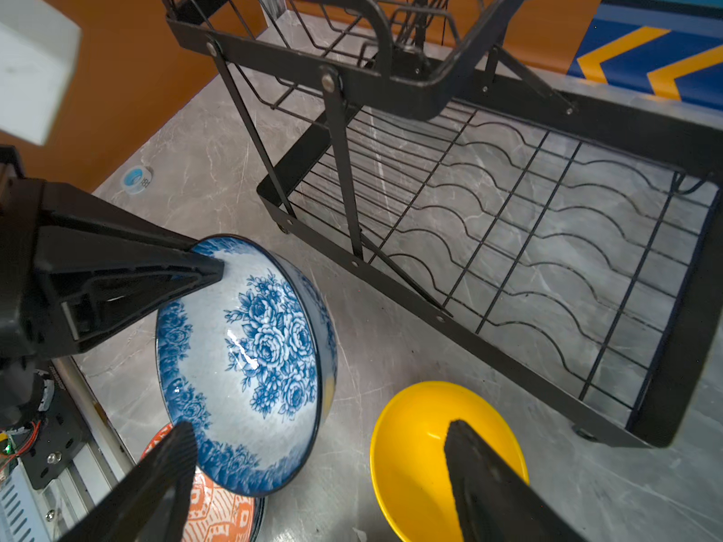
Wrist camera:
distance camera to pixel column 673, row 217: 342mm.
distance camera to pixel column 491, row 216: 378mm.
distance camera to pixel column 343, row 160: 191mm.
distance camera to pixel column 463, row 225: 378mm.
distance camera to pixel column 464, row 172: 407mm.
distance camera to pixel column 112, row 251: 120mm.
